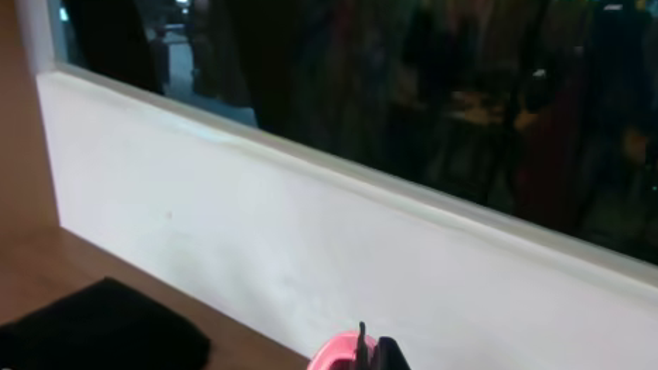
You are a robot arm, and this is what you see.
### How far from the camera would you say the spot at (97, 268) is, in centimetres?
~102.5 cm

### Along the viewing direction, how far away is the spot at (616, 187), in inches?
~20.9 in

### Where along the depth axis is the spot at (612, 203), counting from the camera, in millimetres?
~540 mm

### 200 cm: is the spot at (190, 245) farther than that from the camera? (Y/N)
N

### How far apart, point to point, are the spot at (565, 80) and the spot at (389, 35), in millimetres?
~236 mm

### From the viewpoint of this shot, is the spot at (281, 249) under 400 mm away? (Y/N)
N

